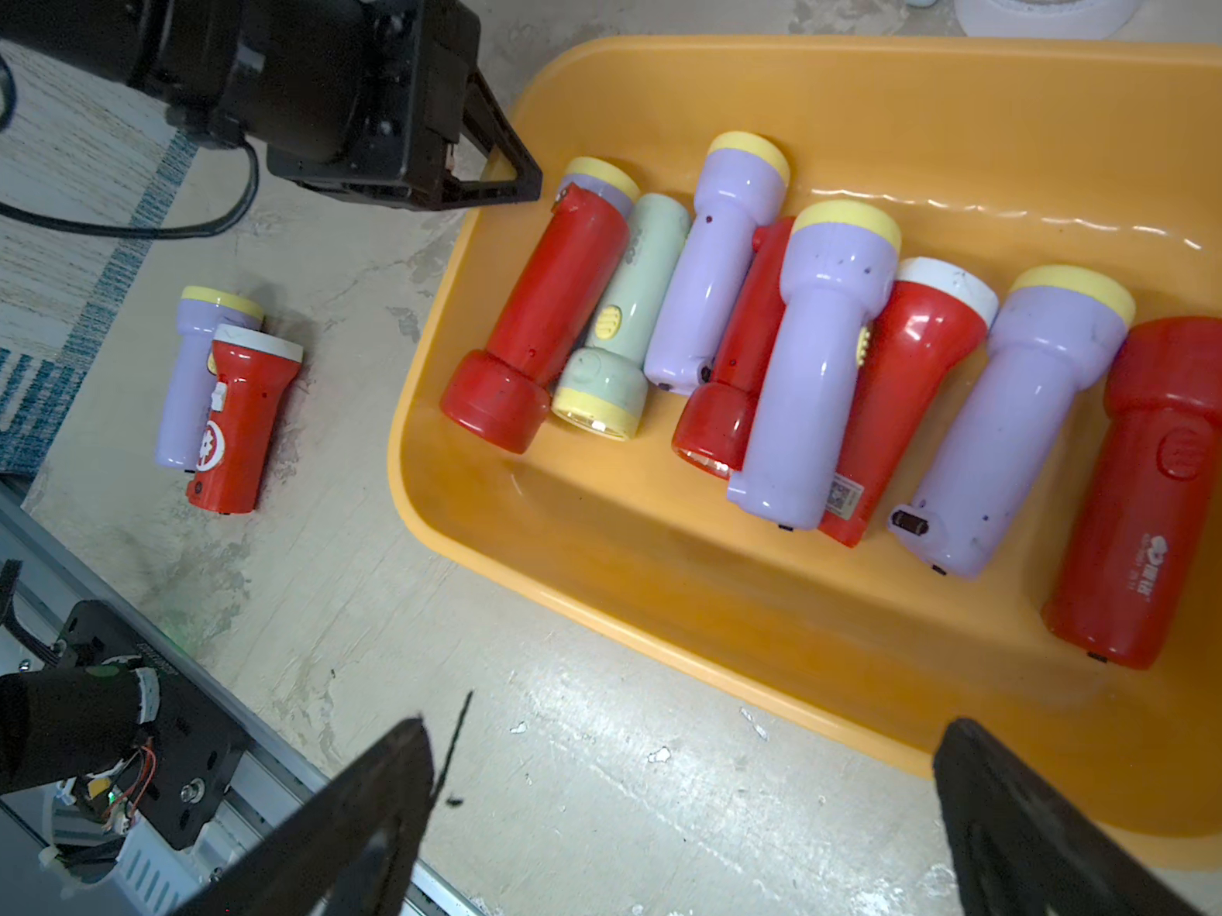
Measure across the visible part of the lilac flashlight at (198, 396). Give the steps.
Physical size ≈ 11.9 cm
Opposite edges: (181, 468), (225, 292)
Size in the image = √((225 − 181)² + (468 − 292)²) = 181 px
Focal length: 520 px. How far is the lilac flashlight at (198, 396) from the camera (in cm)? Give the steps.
Depth = focal length × physical size / size in the image = 520 × 11.9 / 181 = 34.2 cm
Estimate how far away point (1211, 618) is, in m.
0.19
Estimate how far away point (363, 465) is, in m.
0.35
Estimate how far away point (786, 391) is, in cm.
21.4
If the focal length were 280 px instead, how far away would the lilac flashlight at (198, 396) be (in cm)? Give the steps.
Depth = focal length × physical size / size in the image = 280 × 11.9 / 181 = 18.4 cm
